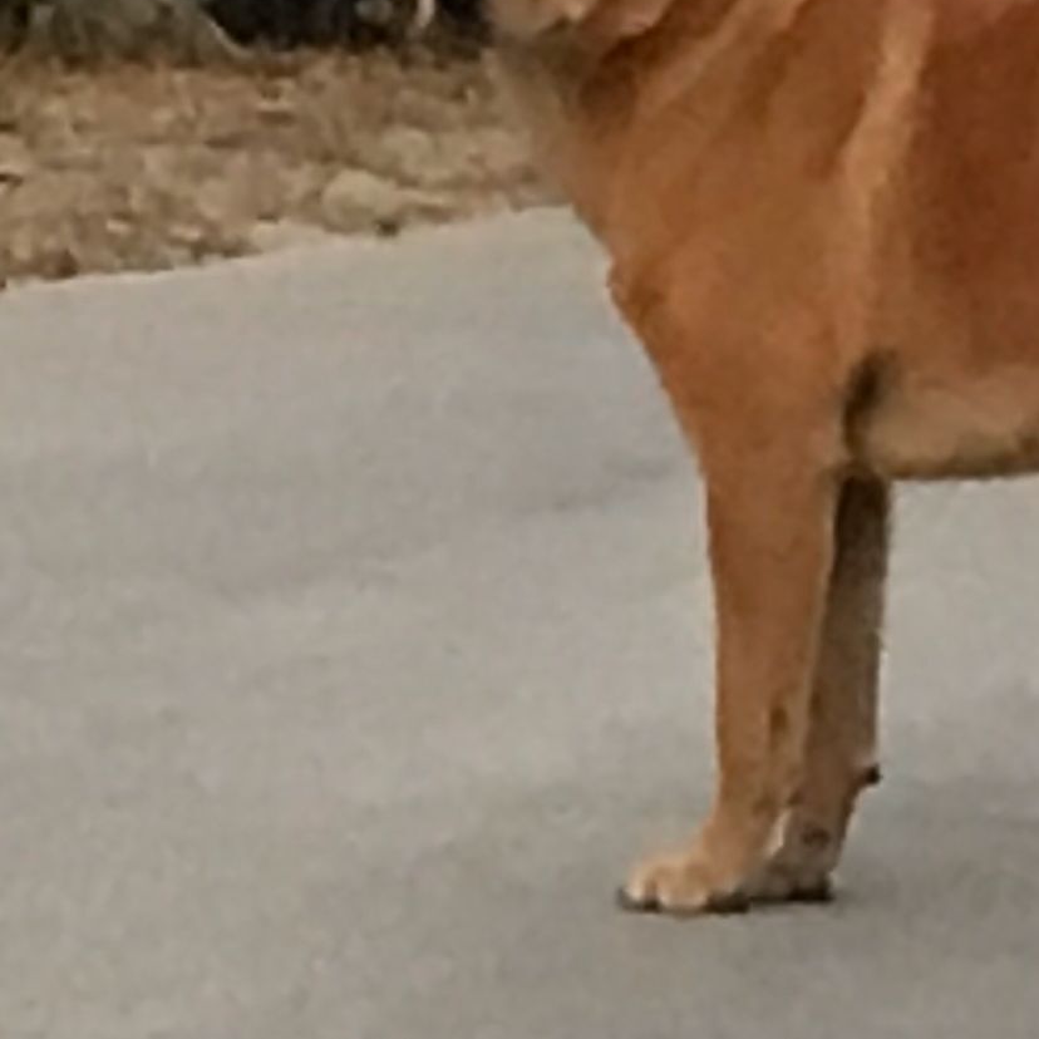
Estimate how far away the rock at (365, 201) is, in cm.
1422.7
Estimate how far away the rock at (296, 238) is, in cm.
1357.0
